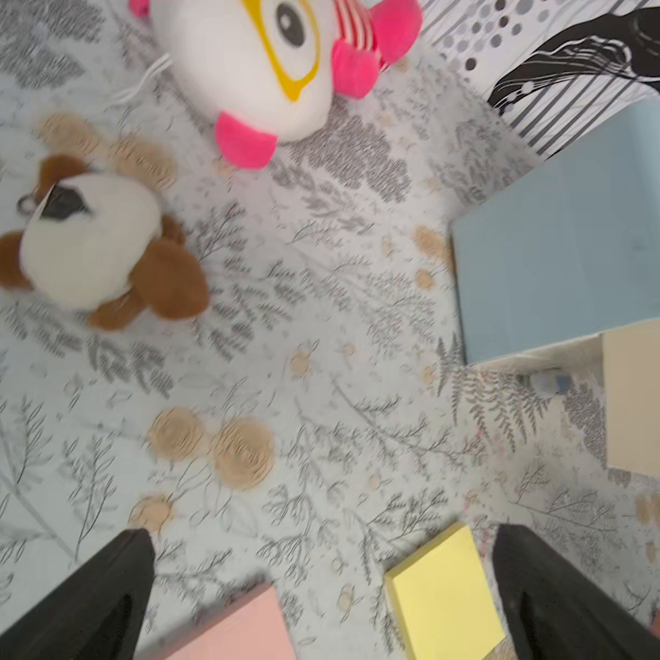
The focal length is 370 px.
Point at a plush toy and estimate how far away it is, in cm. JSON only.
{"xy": [97, 253], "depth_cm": 18.1}
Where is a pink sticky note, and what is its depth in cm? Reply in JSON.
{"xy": [247, 633], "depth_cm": 19.7}
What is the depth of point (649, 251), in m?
0.21
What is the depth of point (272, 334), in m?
0.25
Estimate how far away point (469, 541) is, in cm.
27.3
